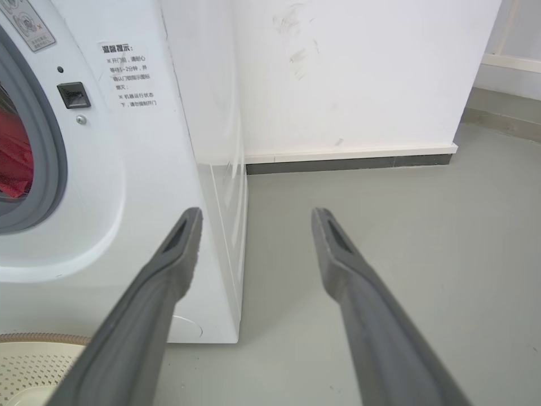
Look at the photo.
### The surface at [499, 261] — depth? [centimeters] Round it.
66 centimeters

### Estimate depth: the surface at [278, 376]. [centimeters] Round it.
49 centimeters

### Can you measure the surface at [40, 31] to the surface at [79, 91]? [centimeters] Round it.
5 centimeters

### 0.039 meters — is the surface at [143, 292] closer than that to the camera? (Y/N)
N

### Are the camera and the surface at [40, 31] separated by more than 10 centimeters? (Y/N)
Y

